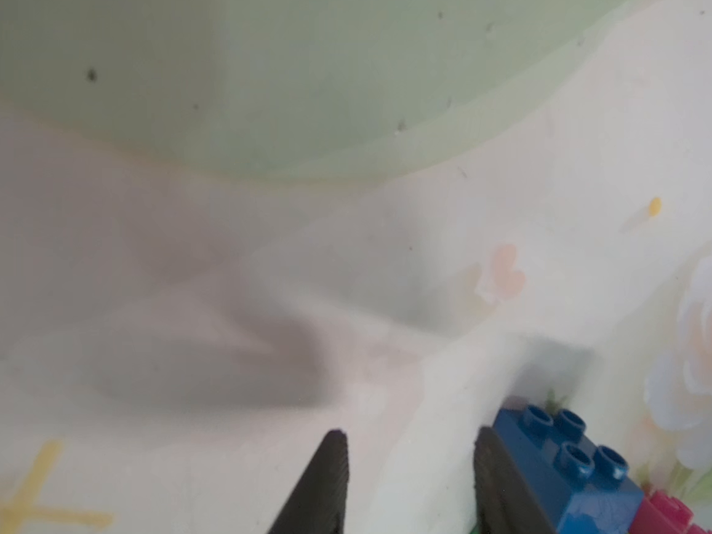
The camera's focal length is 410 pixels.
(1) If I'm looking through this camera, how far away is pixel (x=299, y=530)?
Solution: About 72 mm.
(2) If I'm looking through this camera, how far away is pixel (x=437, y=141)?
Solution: About 95 mm.
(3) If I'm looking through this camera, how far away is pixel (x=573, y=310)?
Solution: About 128 mm.
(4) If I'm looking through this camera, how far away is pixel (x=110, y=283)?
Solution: About 88 mm.
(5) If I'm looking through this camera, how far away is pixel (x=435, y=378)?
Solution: About 120 mm.
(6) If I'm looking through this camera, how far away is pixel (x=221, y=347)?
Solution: About 99 mm.
